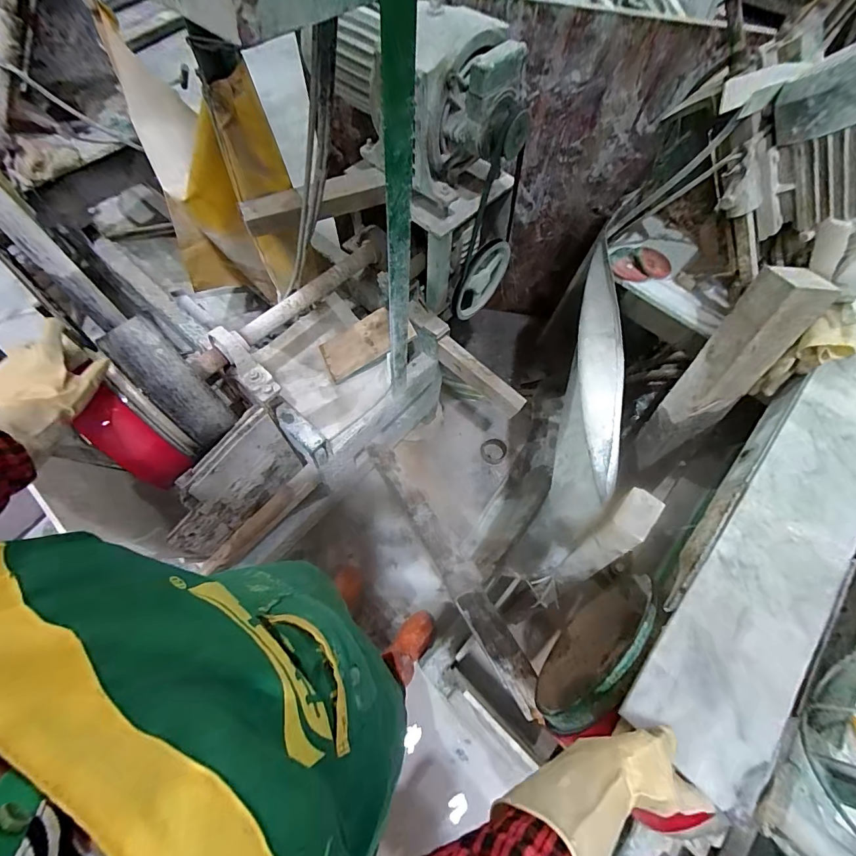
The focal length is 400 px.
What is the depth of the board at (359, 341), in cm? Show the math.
Opposite edges: (325, 366), (389, 327)
Physical span ≈ 19.6 cm
Apparent span = √((389 - 325)² + (366 - 327)²) = 75 px
Depth = focal length × physical span / apparent span = 400 × 19.6 / 75 = 104.5 cm
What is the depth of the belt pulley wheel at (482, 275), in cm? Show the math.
Opposite edges: (503, 239), (459, 319)
Physical span ≈ 23.4 cm
Apparent span = √((503 - 459)² + (319 - 239)²) = 91 px
Depth = focal length × physical span / apparent span = 400 × 23.4 / 91 = 102.9 cm
